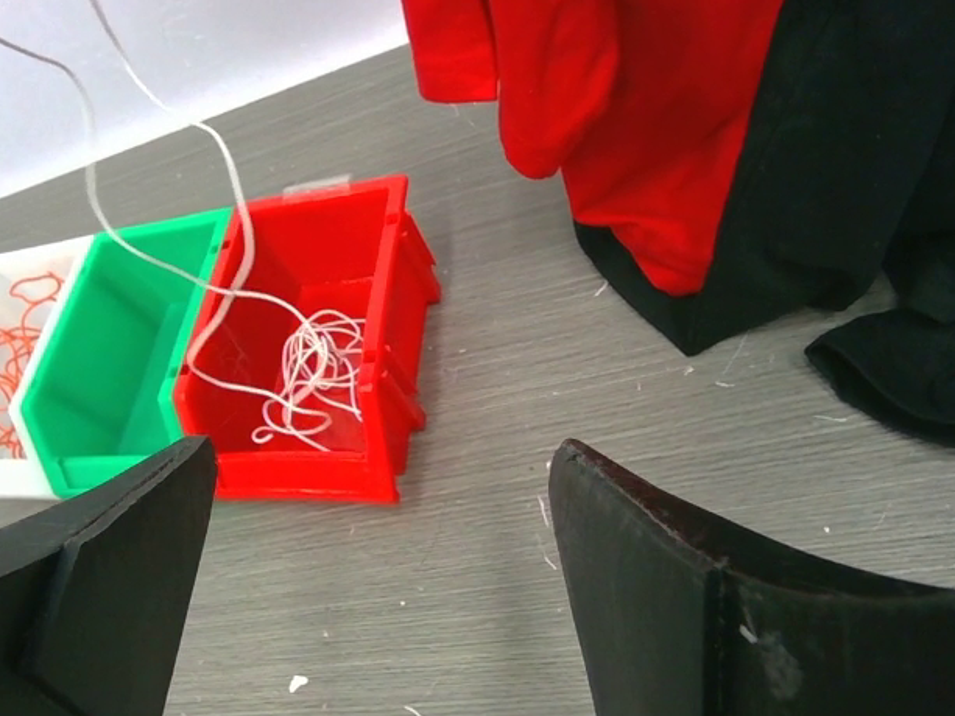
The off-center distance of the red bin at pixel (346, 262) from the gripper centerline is 2.5 centimetres to the left.
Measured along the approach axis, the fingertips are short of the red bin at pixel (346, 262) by 26.4 centimetres.
